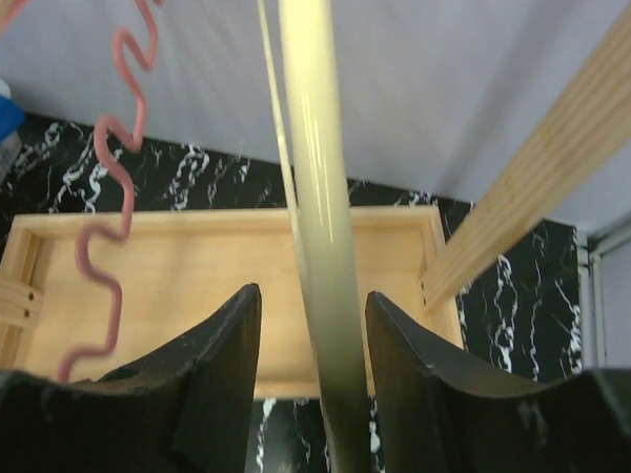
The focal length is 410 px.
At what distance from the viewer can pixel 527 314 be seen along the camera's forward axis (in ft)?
1.817

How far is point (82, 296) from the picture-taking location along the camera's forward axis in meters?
0.540

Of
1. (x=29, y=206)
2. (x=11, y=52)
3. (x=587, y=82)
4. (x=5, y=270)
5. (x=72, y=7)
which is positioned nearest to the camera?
(x=587, y=82)

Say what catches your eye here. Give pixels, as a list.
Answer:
- wavy pink hanger (128,202)
- cream hanger (316,148)

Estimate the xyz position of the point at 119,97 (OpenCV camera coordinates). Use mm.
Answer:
(-278, -197, 583)

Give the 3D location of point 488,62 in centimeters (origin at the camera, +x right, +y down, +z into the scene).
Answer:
(17.1, -17.2, 40.9)

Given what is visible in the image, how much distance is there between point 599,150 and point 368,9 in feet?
0.837

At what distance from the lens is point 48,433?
39 millimetres

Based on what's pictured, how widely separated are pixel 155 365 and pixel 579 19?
43.0 centimetres

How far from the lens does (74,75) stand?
0.561m

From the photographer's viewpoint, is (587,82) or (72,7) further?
(72,7)

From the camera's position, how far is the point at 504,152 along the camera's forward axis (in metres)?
0.516

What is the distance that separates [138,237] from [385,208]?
34.5cm

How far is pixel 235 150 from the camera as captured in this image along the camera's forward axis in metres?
0.644

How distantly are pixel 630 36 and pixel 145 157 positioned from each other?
2.009 feet

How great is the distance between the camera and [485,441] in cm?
5.1

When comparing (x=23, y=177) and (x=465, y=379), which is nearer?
(x=465, y=379)

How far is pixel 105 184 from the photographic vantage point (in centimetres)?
62.1
